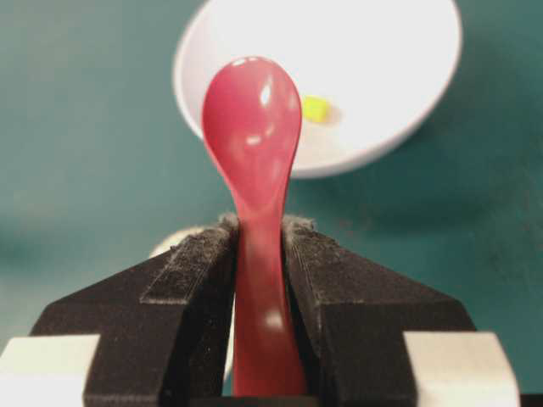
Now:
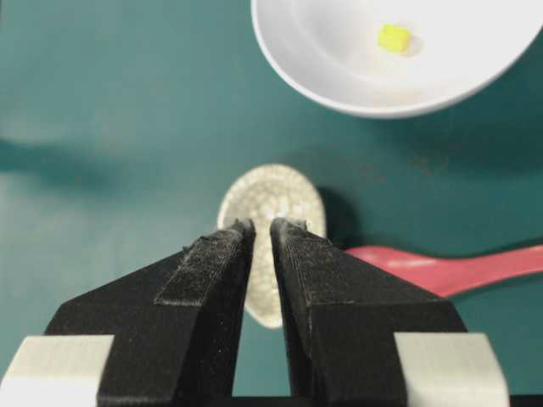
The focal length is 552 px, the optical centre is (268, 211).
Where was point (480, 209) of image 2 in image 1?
[404, 266]
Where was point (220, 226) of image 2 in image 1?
hidden
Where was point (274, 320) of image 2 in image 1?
hidden
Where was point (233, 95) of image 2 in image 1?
[164, 166]
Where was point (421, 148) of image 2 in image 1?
[345, 210]
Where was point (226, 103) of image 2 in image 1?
[157, 174]
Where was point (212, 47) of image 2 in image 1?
[145, 122]
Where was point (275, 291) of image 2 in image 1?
hidden
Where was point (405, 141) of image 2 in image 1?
[330, 204]
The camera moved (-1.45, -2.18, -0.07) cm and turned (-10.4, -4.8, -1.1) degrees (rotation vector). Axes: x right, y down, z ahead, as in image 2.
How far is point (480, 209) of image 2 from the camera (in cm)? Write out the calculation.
In image 1: (404, 266)
Lens distortion: small
With the camera's turn undone = (404, 266) rotated by (10.4, 4.8, 1.1) degrees = (454, 169)
Shift in y = 169 - 209 = -40 px
Pixels from centre = 169 - 211 = -42 px
Depth = (focal length × move down - pixels from centre × move ahead) / shift = (552 × (-2.18) - (-42) × (-0.07)) / (-40) = (-1203.36 - 2.94) / (-40) = -1206.3 / (-40) = 30.2 cm
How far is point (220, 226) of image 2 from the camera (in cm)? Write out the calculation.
In image 1: hidden, so can't triangulate
Depth by eye ≈ 31.6 cm
